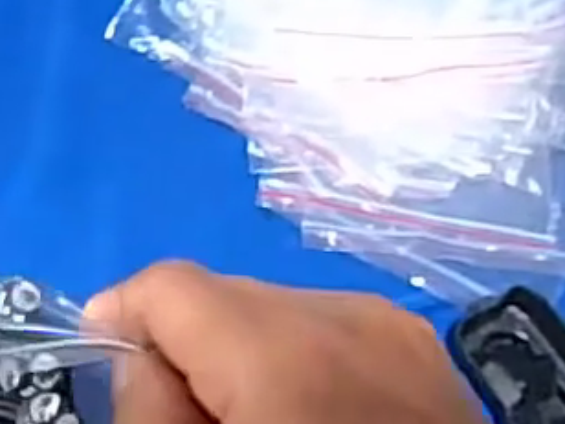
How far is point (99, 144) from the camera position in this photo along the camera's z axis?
1.872ft

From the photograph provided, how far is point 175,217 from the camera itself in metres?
0.558

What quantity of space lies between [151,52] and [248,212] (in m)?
0.117

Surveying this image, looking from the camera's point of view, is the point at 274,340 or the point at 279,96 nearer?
the point at 274,340

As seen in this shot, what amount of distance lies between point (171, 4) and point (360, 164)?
0.495ft

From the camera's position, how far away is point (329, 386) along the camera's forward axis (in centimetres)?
22.0

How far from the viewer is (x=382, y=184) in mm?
591

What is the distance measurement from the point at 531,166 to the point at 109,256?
24.1 centimetres

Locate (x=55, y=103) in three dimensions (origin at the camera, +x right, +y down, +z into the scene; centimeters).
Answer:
(-12.6, -6.1, 57.7)

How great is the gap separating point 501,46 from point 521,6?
0.134 feet

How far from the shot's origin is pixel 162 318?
247 millimetres

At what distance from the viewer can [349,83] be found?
0.601 metres

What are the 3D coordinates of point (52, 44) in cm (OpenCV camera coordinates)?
(-13.2, -9.7, 59.7)

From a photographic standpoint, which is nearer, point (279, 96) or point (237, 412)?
point (237, 412)

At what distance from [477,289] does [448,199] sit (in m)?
0.055

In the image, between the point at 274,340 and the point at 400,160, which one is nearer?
the point at 274,340

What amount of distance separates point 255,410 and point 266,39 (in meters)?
0.420

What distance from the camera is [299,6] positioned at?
24.93 inches

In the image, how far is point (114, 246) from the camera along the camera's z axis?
0.541 metres

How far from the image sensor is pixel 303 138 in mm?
593

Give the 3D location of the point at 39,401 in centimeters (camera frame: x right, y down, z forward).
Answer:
(-6.4, 5.0, 27.4)
